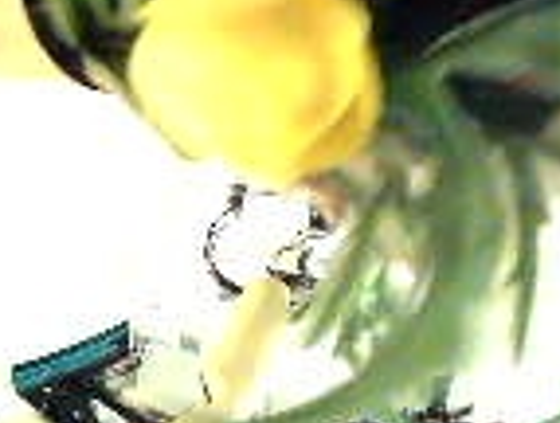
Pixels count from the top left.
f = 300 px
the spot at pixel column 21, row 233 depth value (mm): 329
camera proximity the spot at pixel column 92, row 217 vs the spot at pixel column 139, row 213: spot at pixel column 92, row 217
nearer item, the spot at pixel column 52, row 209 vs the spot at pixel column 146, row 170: spot at pixel column 52, row 209
